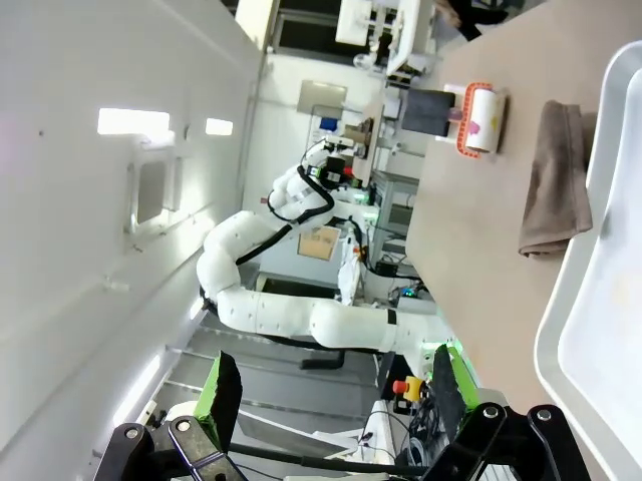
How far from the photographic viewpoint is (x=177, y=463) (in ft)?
0.286

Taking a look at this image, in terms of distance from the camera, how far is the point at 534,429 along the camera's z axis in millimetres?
80

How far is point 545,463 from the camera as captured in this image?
0.237 ft

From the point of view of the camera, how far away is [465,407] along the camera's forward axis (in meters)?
0.099

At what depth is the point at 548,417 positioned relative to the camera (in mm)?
83

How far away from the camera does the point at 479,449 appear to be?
3.07 inches
